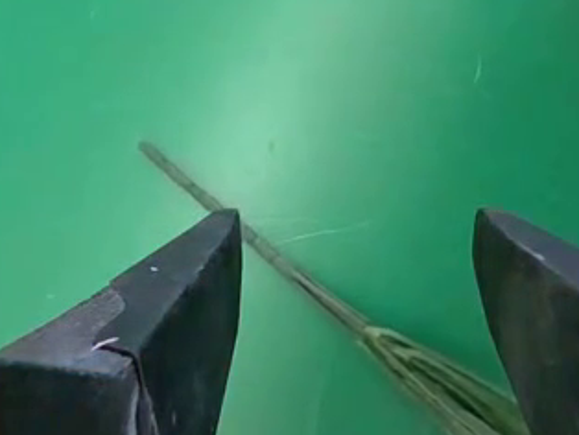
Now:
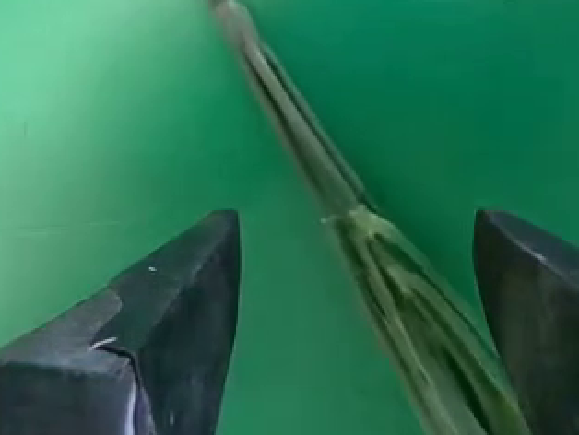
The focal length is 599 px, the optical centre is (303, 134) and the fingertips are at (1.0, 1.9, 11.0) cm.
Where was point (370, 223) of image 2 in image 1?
[377, 331]
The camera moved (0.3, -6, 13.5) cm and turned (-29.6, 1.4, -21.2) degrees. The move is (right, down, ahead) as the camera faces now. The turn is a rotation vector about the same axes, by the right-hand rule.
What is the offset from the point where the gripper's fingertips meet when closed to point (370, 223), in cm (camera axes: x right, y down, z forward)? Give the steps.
In image 1: (377, 331)
Lens distortion: small
Without the rotation = (377, 331) rotated by (29.6, -1.4, 21.2) degrees = (343, 30)
Parallax in y = 30 − 223 = -193 px
Pixels from centre = 30 − 134 = -104 px
Depth = (focal length × move down − pixels from centre × move ahead) ÷ parallax = (599 × (-6) − (-104) × 13.5) ÷ (-193) = (-3594 − (-1404)) ÷ (-193) = -2190 ÷ (-193) = 11.3 cm
Right of the camera = (x − centre x) × depth ÷ focal length = (370 − 303) × 11.3 ÷ 599 = 1.3 cm
Down from the camera = (y − centre y) × depth ÷ focal length = (223 − 134) × 11.3 ÷ 599 = 1.7 cm
Offset = (right, down, depth) − fingertips = (1.3, 1.7, 11.3) − (1.0, 1.9, 11.0) = (0.3, -0.2, 0.3) cm
If I closed now, would that point be between the fingertips? yes
